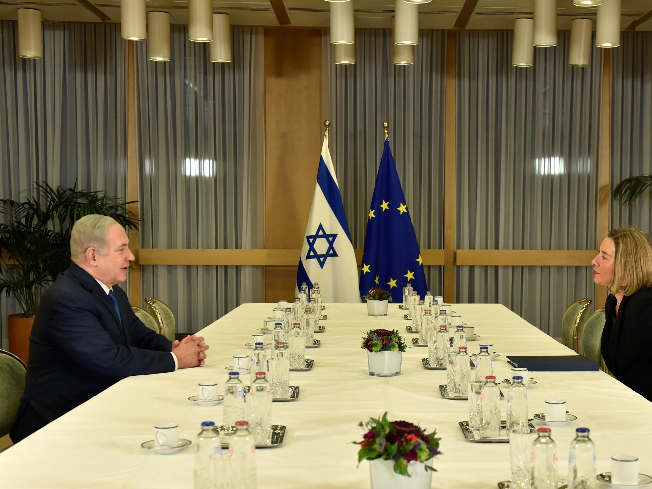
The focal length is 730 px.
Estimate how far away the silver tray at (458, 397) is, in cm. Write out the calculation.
Endpoints: (439, 391), (505, 396)
Physical size ~ 23.2 cm
Apparent size = sqrt((505 - 439)**2 + (396 - 391)**2) = 66 px
Depth = focal length * physical size / apparent size = 730 * 23.2 / 66 = 256.6 cm
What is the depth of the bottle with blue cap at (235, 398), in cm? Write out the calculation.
Endpoints: (234, 371), (233, 425)
Physical size ~ 15.4 cm
Apparent size = sqrt((234 - 233)**2 + (425 - 371)**2) = 54 px
Depth = focal length * physical size / apparent size = 730 * 15.4 / 54 = 208.2 cm
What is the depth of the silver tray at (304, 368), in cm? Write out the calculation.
Endpoints: (290, 365), (313, 365)
Physical size ~ 9.6 cm
Apparent size = 313 - 290 = 23 px
Depth = focal length * physical size / apparent size = 730 * 9.6 / 23 = 304.7 cm
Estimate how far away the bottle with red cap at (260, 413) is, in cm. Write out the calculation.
Endpoints: (258, 371), (258, 446)
Physical size ~ 20.9 cm
Apparent size = 446 - 371 = 75 px
Depth = focal length * physical size / apparent size = 730 * 20.9 / 75 = 203.4 cm
